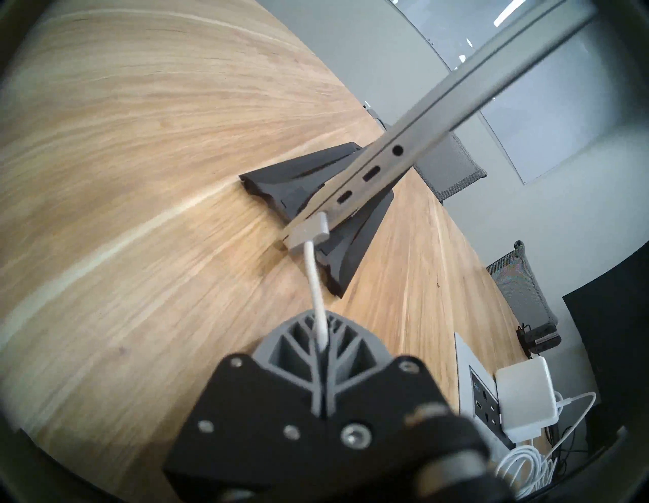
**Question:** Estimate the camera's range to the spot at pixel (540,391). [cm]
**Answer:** around 23.7 cm

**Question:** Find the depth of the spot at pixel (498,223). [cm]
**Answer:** around 214.0 cm

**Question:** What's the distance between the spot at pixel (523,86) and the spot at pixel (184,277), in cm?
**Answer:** around 266.3 cm

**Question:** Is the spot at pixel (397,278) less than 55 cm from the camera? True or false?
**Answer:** true

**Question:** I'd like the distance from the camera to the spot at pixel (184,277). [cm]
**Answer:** around 9.8 cm

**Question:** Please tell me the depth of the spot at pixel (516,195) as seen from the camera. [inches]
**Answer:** around 78.1 in

